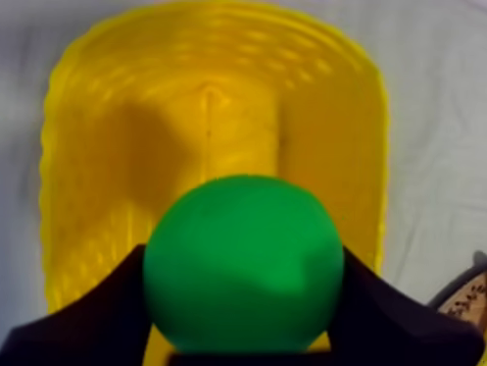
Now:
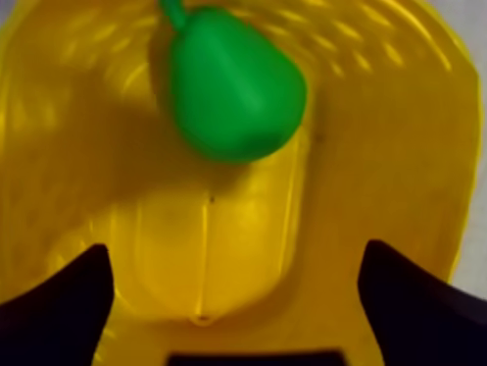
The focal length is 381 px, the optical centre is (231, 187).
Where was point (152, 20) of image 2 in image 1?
[151, 61]
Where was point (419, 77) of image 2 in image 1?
[343, 80]
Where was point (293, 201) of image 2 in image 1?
hidden
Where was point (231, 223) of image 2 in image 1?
hidden
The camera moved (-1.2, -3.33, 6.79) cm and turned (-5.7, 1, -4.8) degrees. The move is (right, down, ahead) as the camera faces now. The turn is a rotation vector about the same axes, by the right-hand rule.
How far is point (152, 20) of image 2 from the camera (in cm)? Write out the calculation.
Match in image 1: (151, 61)
Lens distortion: too large to triangulate
Estimated depth ≈ 15.6 cm
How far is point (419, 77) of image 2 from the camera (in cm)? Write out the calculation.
Match in image 1: (343, 80)
Lens distortion: too large to triangulate
Estimated depth ≈ 14.9 cm
